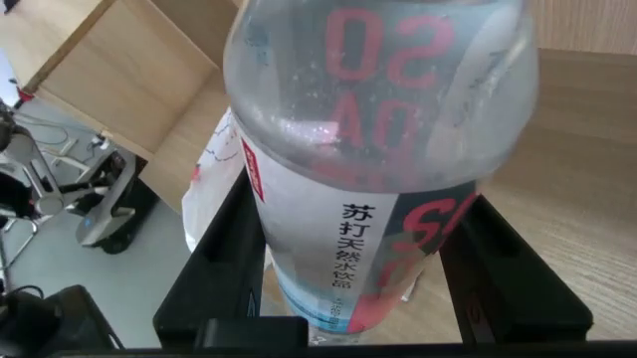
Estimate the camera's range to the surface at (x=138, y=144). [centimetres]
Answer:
The distance from the camera to the surface at (x=138, y=144) is 76.2 cm.
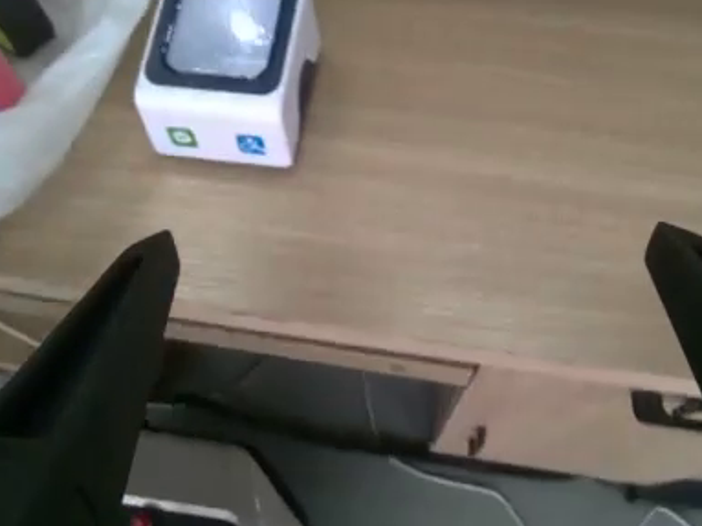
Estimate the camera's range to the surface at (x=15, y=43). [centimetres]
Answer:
The distance from the camera to the surface at (x=15, y=43) is 40.5 cm.
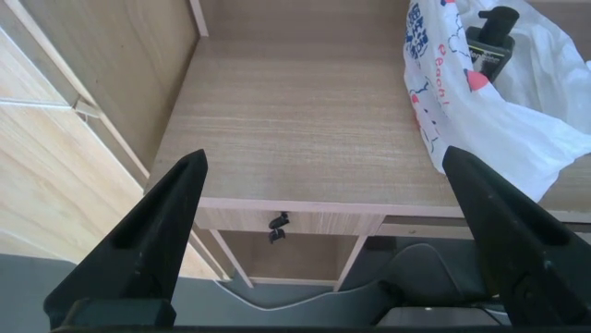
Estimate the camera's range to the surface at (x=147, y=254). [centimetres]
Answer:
The distance from the camera to the surface at (x=147, y=254) is 8.1 cm.
